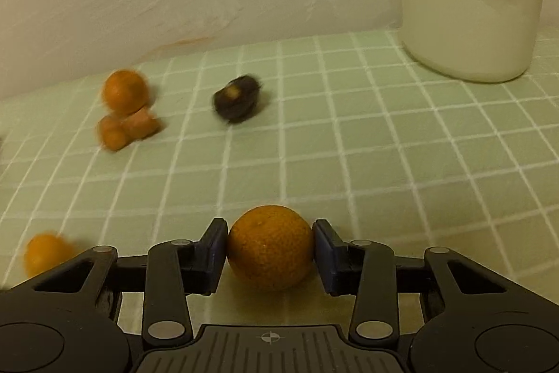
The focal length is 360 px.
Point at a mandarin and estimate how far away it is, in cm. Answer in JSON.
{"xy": [269, 246], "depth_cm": 12.2}
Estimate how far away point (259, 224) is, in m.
0.128
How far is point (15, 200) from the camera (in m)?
0.239
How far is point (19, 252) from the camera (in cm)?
19.7
